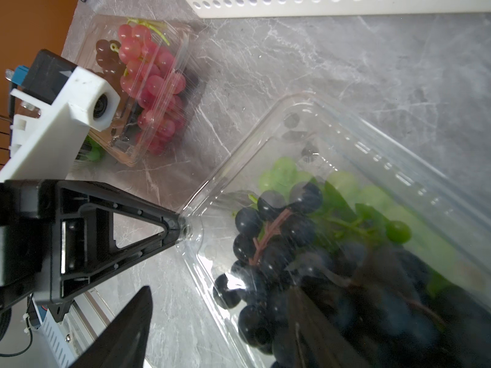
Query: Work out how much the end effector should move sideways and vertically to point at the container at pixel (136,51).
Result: Jog 84mm to the left and 102mm up.
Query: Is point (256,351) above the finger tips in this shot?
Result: No.
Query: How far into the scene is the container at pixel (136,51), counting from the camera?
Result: That's 207mm.
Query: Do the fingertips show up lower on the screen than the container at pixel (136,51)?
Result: Yes.
